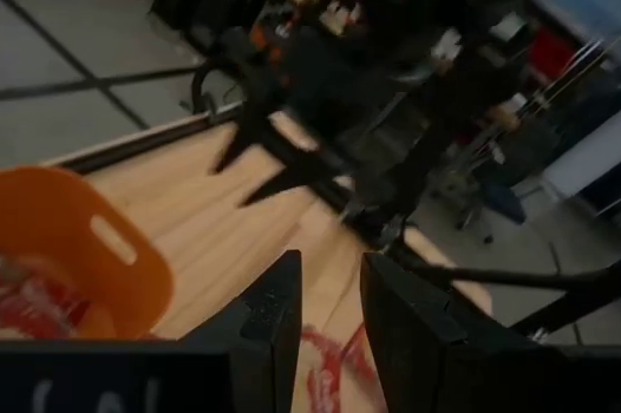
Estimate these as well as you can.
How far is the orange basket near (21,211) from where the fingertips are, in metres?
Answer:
0.365
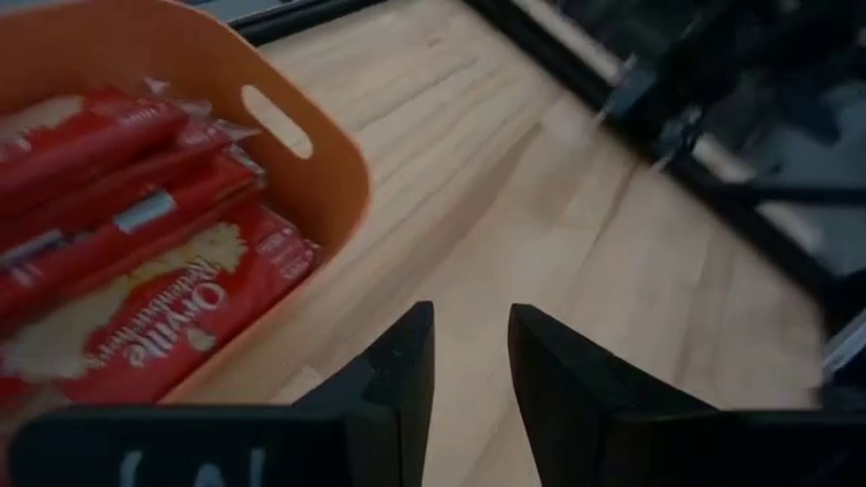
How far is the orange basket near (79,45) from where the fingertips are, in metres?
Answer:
0.264
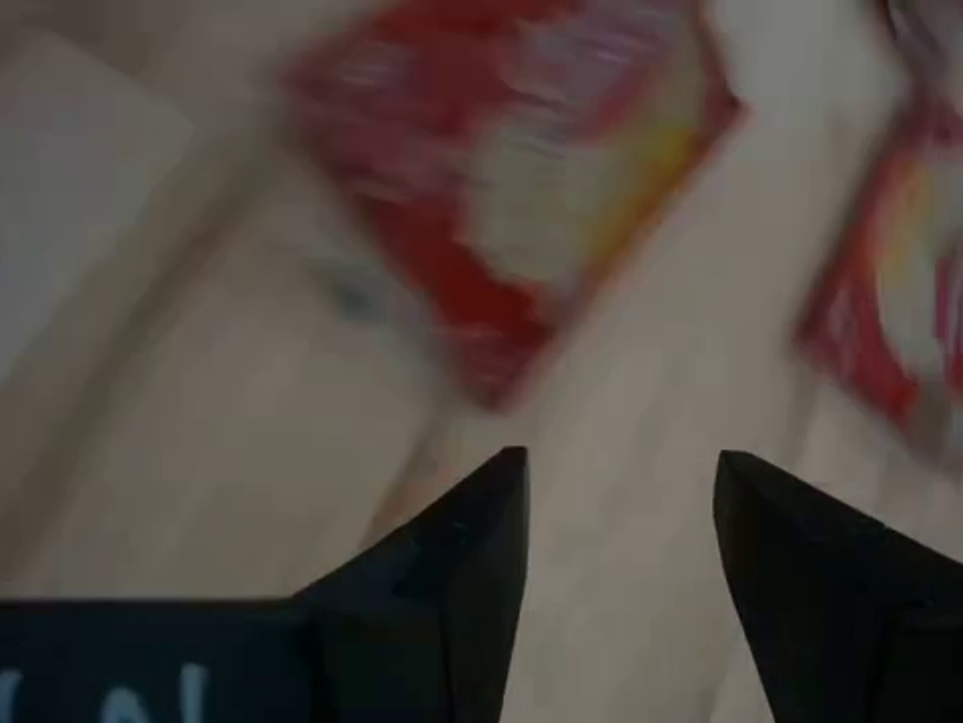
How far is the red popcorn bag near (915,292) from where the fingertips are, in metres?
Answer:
0.231
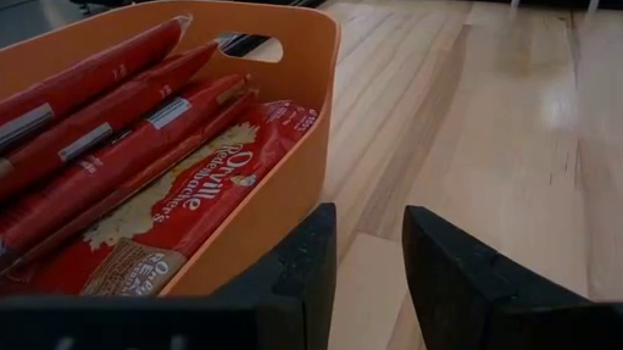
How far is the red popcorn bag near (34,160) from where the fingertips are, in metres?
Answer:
0.159
